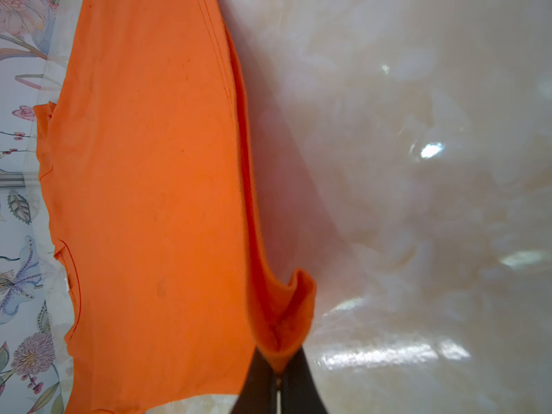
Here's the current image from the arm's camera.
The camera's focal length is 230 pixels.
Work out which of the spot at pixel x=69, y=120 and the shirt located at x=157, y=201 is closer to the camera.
The shirt located at x=157, y=201.
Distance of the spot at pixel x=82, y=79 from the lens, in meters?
0.306 m.
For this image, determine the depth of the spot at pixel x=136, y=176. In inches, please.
9.6 in.
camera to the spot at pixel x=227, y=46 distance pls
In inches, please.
5.9 in.
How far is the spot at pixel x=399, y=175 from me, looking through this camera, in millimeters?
106 mm.
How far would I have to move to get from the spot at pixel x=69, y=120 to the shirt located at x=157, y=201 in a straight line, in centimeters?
26.2 cm.
